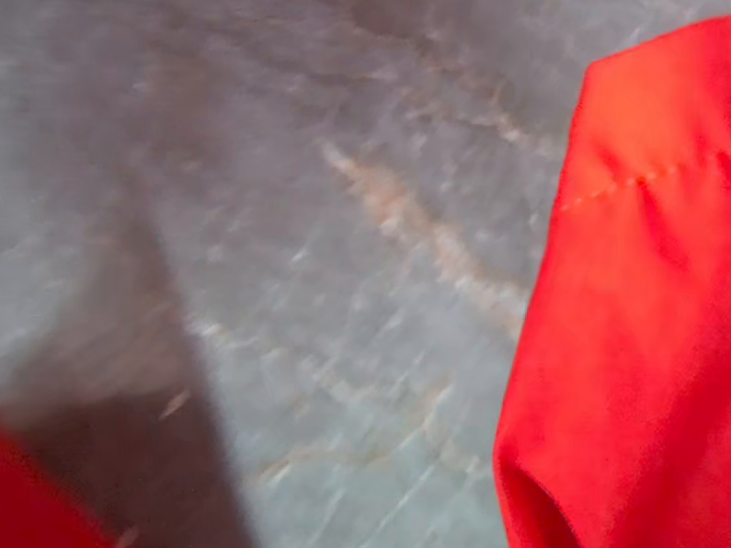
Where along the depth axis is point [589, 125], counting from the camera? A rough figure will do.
13 cm.
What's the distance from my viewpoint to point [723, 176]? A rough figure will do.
11 cm.
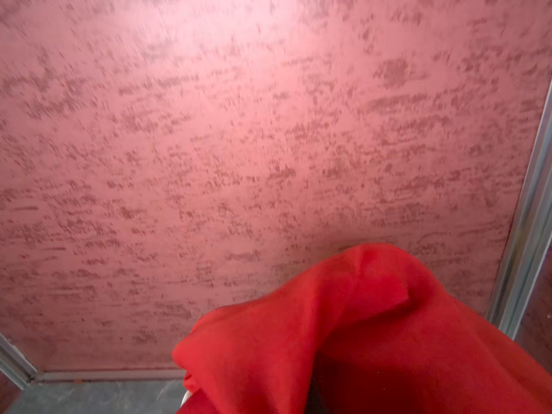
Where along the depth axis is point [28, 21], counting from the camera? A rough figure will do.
28 cm.
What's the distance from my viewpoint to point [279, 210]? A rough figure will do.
38 cm.
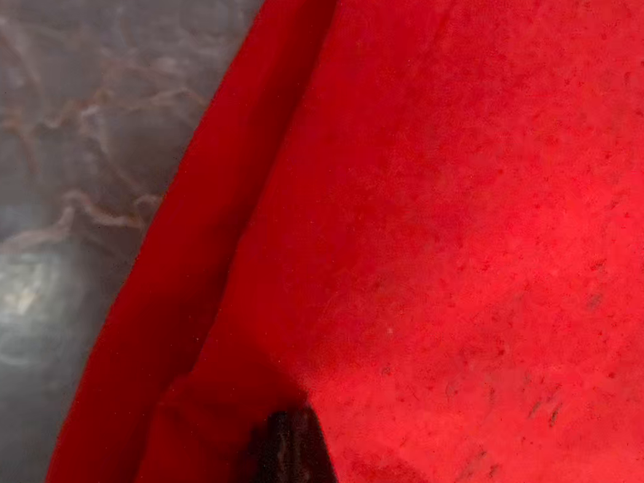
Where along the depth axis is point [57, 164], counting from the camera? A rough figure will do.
7 cm.
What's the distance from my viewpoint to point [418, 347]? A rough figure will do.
10 cm.
